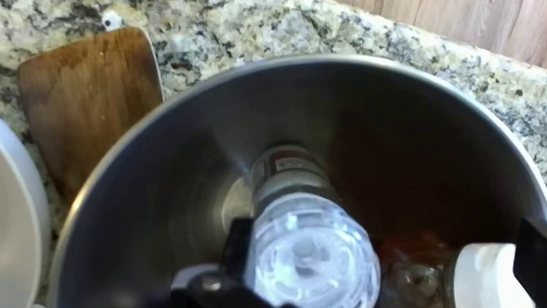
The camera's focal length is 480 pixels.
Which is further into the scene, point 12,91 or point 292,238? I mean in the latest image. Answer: point 12,91
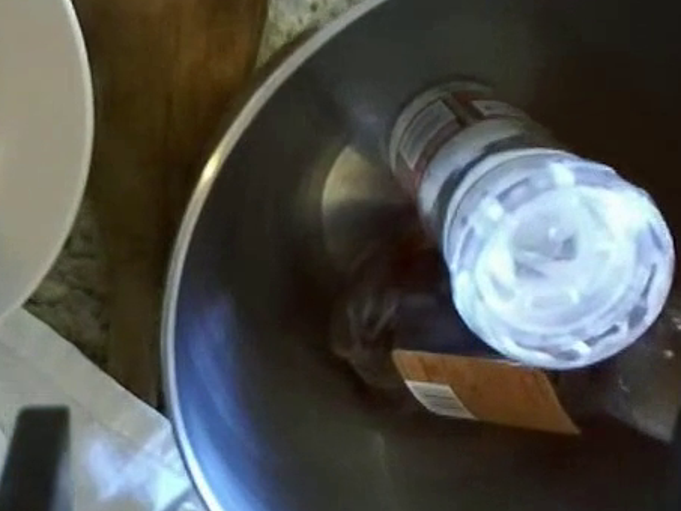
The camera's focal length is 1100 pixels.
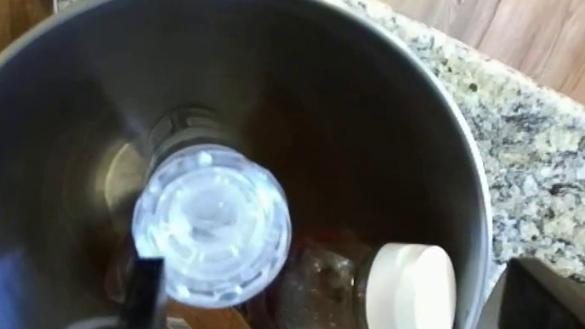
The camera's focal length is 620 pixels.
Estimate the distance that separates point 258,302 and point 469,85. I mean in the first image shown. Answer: 9.6 in
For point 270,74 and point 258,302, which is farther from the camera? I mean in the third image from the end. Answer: point 270,74
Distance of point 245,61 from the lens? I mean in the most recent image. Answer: 10.8 in
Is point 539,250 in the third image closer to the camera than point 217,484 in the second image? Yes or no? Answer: no
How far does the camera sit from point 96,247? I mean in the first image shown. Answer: 7.2 in
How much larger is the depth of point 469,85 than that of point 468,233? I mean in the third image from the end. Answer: 2.5 in
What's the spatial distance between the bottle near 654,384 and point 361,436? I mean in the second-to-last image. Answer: 4.7 in
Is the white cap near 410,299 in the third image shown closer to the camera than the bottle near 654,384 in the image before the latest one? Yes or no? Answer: yes
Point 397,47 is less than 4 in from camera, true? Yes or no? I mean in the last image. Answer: no
